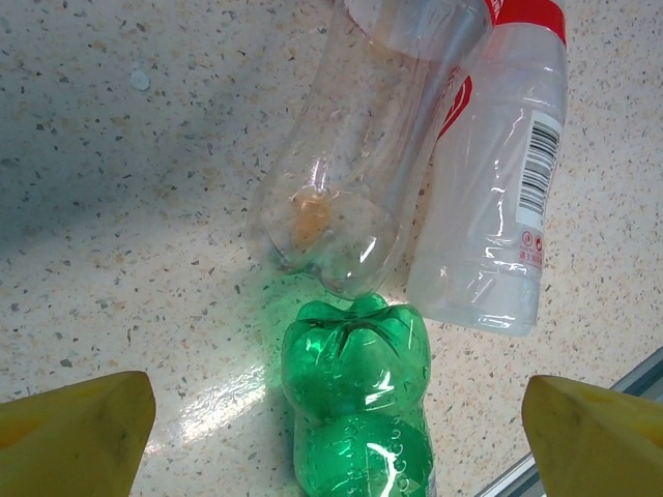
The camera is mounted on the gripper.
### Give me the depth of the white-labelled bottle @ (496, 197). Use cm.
Around 16.0 centimeters.

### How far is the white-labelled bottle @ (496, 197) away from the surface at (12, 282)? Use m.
Best guess: 0.189 meters.

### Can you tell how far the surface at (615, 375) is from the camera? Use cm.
Depth: 28.0 centimeters.

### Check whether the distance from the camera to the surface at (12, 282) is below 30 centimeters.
Yes

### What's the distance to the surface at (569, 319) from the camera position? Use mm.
It's about 258 millimeters away.

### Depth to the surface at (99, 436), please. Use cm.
It's roughly 7.4 centimeters from the lens.

